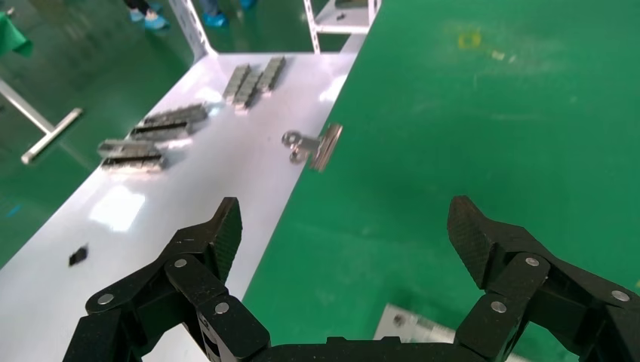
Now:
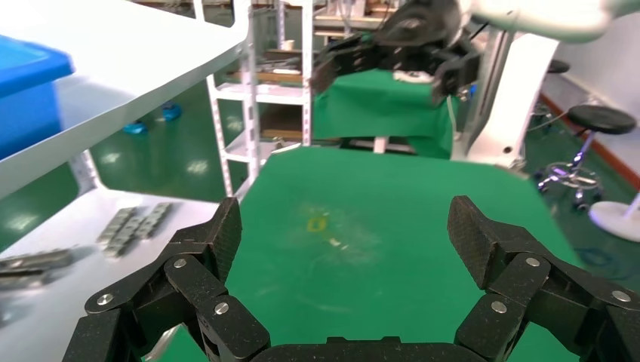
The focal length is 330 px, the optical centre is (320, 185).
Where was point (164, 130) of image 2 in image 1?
[245, 21]
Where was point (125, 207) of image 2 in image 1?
[240, 64]
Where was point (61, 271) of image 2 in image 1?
[200, 124]
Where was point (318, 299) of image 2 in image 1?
[492, 110]
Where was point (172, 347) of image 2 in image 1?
[338, 157]
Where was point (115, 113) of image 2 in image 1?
out of view
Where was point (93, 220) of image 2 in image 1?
[214, 81]
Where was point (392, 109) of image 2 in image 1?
out of view
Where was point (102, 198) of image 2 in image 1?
[216, 63]
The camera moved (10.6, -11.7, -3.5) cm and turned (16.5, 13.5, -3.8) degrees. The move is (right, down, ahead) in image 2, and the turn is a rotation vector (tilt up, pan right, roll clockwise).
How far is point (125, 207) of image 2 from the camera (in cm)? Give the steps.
In image 1: (240, 64)
Lens distortion: small
Corrected for the turn = (240, 64) rotated by (-16.5, -13.5, 3.8) degrees = (165, 151)
Parallax in y = 151 - 207 = -56 px
Pixels from centre = 151 - 185 = -34 px
Depth = (focal length · move down - pixels from centre · move ahead) / parallax = (330 · (-11.7) - (-34) · (-3.5)) / (-56) = (-3861 - 119) / (-56) = -3980 / (-56) = 71.1 cm
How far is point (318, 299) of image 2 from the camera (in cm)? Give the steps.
In image 1: (492, 110)
Lens distortion: small
Corrected for the turn = (492, 110) rotated by (-16.5, -13.5, 3.8) degrees = (401, 217)
Parallax in x = 401 - 318 = 83 px
Pixels from centre = 401 - 320 = 81 px
Depth = (focal length · move right - pixels from centre · move ahead) / parallax = (330 · 10.6 - 81 · (-3.5)) / 83 = (3498 - (-283.5)) / 83 = 3781.5 / 83 = 45.6 cm
